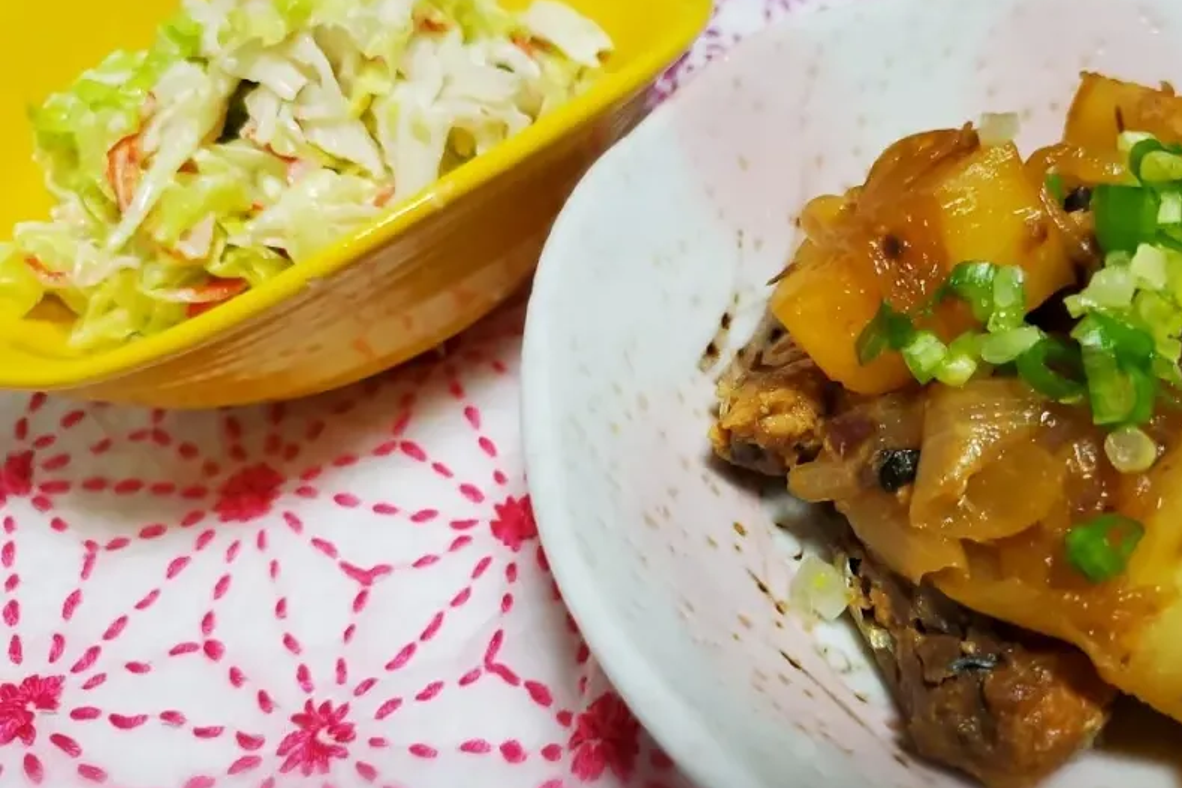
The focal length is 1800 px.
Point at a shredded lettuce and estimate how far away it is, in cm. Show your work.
Location: (274, 130)
Endpoints: (0, 265), (566, 5)
Apparent size = √((566 - 0)² + (265 - 5)²) = 623 px
Actual size ≈ 9.8 cm
Depth = focal length × actual size / apparent size = 1800 × 9.8 / 623 = 28.3 cm
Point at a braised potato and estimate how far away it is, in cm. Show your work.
Location: (913, 247)
Endpoints: (787, 328), (1030, 175)
Apparent size = √((1030 - 787)² + (328 - 175)²) = 287 px
Actual size ≈ 3.6 cm
Depth = focal length × actual size / apparent size = 1800 × 3.6 / 287 = 22.6 cm
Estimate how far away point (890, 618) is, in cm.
22.5
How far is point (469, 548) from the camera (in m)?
0.254
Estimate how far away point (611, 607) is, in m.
0.198
